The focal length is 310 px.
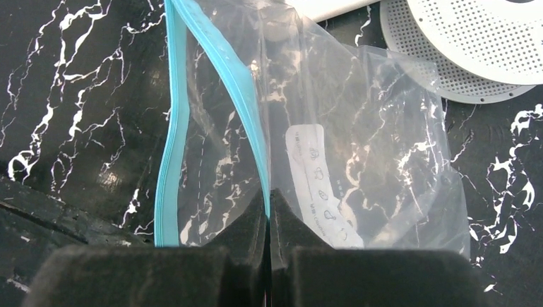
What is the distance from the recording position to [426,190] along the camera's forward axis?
0.318 meters

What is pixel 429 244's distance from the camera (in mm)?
315

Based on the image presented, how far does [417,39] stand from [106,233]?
0.394m

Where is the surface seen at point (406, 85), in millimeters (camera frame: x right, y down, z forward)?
(143, -72, 323)

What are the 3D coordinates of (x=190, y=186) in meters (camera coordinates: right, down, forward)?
(-0.087, 0.035, 0.326)

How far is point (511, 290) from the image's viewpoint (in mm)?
302

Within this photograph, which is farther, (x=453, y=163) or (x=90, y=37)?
(x=90, y=37)

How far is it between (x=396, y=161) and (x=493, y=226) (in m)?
0.116

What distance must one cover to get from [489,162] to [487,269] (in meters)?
0.108

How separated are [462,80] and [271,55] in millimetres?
203

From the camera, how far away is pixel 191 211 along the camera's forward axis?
0.325m

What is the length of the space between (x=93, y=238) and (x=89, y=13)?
0.251 meters

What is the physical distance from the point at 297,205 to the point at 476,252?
18.6cm

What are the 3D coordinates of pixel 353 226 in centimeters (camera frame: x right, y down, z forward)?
(8.7, 7.8, 32.4)

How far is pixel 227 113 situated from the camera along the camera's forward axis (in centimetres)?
32.9

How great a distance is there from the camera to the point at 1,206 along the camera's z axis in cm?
33.4

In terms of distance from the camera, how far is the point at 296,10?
335 mm

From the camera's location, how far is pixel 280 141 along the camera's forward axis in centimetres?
33.2

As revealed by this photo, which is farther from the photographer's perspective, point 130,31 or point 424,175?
point 130,31

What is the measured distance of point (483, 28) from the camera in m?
0.258
